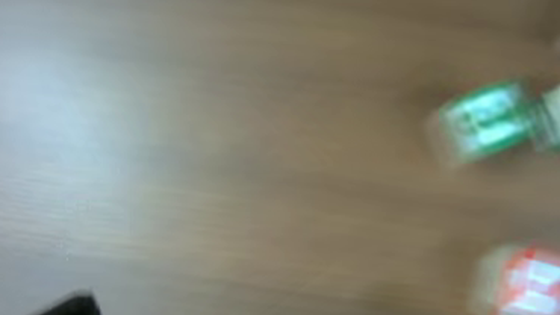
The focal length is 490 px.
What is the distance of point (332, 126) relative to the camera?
26.6cm

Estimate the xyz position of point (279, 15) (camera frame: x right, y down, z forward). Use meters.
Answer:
(0.000, -0.080, 0.277)

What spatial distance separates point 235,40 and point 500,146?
0.501 ft

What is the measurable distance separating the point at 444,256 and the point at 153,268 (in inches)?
5.94

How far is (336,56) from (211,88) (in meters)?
0.071

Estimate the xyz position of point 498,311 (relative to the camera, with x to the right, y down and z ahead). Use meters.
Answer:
(0.114, 0.081, 0.246)

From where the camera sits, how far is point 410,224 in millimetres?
256

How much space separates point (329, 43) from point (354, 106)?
3.9cm

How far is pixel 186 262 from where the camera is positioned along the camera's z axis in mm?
262

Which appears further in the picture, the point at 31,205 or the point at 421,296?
the point at 31,205

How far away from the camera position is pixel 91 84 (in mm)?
279

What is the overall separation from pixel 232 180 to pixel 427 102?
0.375ft

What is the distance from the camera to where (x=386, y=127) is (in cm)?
26.4

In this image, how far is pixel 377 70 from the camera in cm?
26.8

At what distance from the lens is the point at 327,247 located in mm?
257

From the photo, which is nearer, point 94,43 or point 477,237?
point 477,237

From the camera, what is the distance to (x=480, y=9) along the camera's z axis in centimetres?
26.9

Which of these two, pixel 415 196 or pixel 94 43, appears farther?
pixel 94 43

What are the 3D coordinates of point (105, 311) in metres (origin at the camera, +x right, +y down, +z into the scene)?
(-0.087, 0.077, 0.262)

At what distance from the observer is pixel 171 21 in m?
0.281

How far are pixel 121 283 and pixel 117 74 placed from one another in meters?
0.111
